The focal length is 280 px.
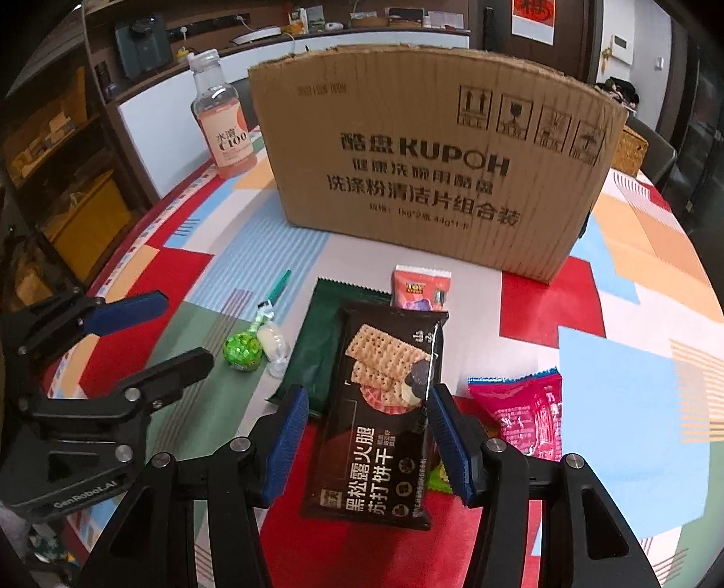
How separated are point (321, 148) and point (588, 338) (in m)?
0.232

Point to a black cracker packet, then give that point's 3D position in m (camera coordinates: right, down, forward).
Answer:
(384, 411), at (0.011, 0.055, 0.126)

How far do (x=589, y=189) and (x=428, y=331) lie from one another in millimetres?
129

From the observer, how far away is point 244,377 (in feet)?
0.551

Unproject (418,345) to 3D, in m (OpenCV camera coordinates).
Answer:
(0.029, 0.027, 0.142)

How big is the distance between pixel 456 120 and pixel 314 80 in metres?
0.084

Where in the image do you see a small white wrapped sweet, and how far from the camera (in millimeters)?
(272, 341), 171 millimeters

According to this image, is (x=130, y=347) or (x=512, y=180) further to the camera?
(x=130, y=347)

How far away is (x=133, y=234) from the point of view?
303mm

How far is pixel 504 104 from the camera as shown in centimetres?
10.5

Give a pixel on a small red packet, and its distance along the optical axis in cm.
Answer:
[421, 289], 18.4 cm

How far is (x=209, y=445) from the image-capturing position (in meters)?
0.140

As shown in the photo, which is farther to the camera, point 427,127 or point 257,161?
point 257,161

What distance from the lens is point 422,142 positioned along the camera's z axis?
144 mm

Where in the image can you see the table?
(640, 365)

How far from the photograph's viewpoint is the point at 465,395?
0.488 feet

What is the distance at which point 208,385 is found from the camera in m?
0.165

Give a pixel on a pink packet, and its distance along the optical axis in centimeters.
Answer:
[529, 418], 10.9 centimeters

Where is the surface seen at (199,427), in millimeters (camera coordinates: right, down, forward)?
(-106, 84, 147)

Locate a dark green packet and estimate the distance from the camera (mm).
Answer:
(320, 347), 163 mm

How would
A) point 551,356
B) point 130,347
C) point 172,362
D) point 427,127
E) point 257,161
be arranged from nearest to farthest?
point 172,362 → point 427,127 → point 551,356 → point 130,347 → point 257,161

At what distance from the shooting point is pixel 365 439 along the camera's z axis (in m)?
0.119

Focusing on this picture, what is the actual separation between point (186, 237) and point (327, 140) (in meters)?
0.209
